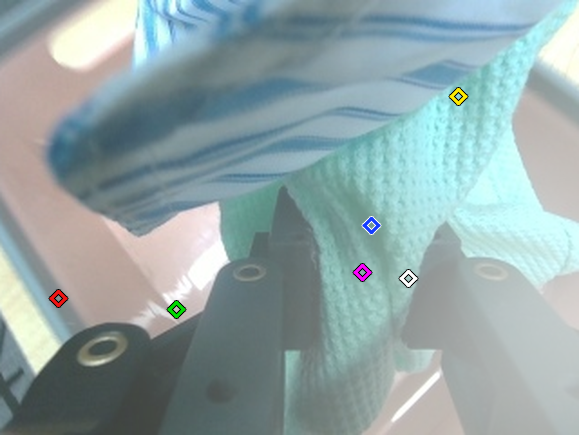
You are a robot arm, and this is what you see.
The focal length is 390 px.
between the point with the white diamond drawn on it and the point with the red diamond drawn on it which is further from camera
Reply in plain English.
Probably the point with the red diamond drawn on it.
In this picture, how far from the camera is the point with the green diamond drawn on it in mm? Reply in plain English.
Around 222 mm.
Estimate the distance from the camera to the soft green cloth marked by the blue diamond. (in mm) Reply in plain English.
76 mm.
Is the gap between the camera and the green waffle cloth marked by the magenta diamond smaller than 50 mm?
no
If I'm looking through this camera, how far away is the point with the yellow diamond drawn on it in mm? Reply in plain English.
Roughly 71 mm.
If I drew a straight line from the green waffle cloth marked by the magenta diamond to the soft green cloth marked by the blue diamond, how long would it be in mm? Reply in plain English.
It's about 10 mm.
